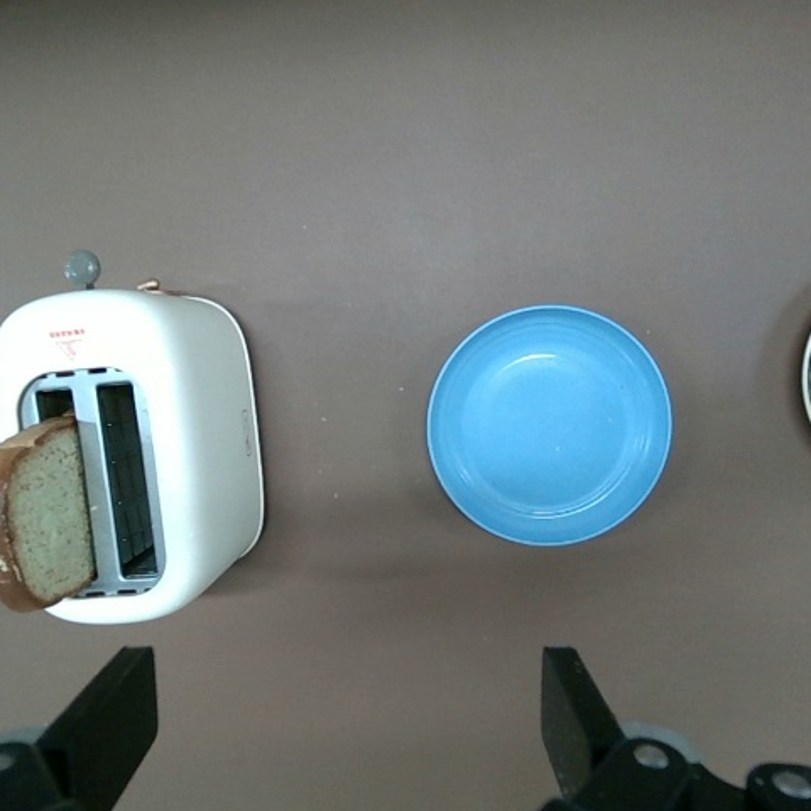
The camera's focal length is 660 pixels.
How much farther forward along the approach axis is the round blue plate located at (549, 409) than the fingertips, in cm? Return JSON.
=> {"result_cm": 38.8}
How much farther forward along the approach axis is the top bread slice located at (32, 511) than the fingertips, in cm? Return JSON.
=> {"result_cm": 20.7}
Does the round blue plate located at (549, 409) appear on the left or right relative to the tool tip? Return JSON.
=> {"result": "right"}
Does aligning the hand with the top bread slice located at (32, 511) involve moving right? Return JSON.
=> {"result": false}
